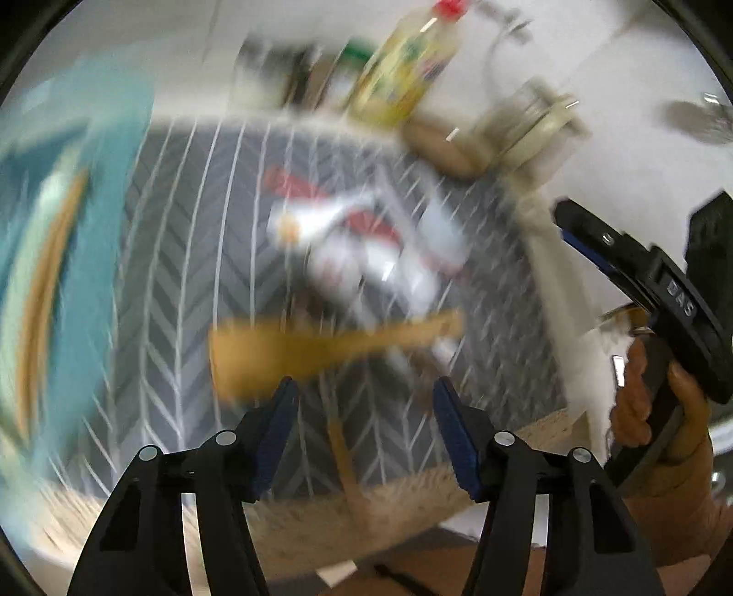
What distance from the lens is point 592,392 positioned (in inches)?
13.86

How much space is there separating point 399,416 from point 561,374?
26.5 cm

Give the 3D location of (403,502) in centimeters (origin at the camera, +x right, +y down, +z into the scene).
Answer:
(2.8, 14.2, 17.2)

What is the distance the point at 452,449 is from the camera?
8.3 centimetres

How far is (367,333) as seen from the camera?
0.22 meters

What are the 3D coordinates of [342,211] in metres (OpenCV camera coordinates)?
(-0.021, -0.093, 0.254)

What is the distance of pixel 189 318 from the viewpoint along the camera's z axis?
0.16m

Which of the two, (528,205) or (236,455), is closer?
(236,455)

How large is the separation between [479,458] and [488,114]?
56.3cm

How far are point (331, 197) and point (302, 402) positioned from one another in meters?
0.19

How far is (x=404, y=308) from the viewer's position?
241mm

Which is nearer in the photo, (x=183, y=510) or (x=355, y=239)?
(x=183, y=510)

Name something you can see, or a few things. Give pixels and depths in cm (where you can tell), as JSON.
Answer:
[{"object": "blue tray", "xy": [99, 256]}, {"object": "chevron mat", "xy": [193, 256], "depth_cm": 17.9}]

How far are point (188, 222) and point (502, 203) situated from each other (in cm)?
37.5

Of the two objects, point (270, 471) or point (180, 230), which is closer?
point (270, 471)

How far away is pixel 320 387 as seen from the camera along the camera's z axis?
18.6 centimetres

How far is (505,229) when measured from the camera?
363mm

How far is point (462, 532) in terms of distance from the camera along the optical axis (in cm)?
17.8
